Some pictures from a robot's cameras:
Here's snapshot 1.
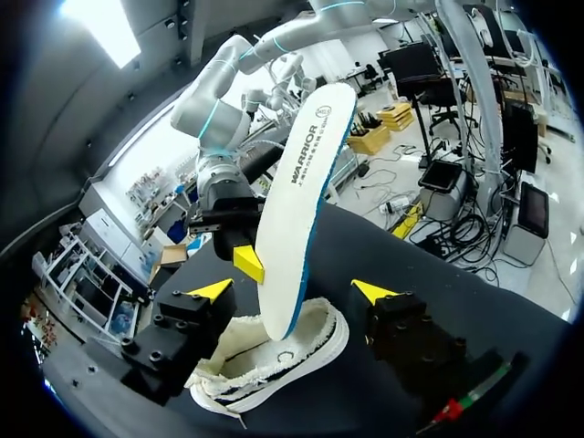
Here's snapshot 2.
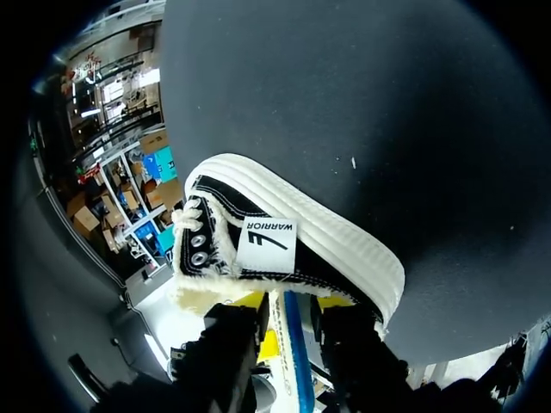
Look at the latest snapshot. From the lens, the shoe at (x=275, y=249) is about 10.6 cm away.
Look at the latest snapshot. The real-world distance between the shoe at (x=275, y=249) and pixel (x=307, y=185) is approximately 5.6 cm.
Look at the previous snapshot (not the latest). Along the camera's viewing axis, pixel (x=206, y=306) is 7.6 cm out.
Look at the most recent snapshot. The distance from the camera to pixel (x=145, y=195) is 214.7 cm.
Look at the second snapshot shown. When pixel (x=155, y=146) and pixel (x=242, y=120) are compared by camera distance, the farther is pixel (x=155, y=146).
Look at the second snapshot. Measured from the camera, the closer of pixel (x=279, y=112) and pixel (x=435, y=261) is pixel (x=435, y=261).
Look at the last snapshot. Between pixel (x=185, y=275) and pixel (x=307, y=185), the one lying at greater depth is pixel (x=307, y=185).
